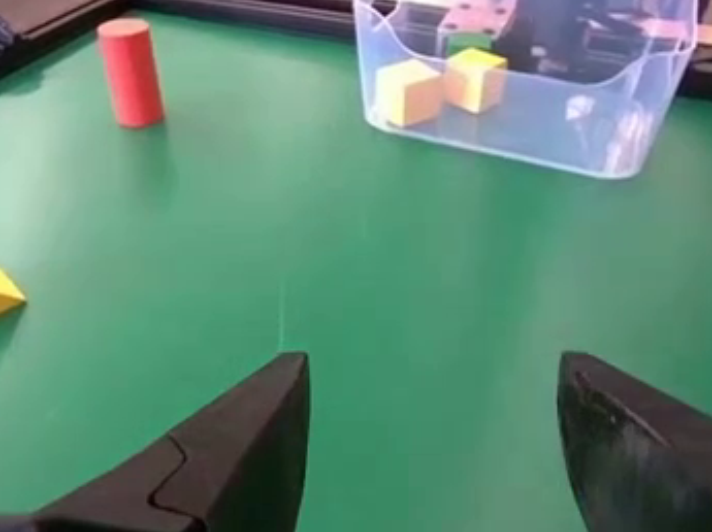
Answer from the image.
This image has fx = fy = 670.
the fingertips are the origin. camera axes are x right, y down, z forward. where is the red cylinder, in millimetres?

(-162, -159, 286)

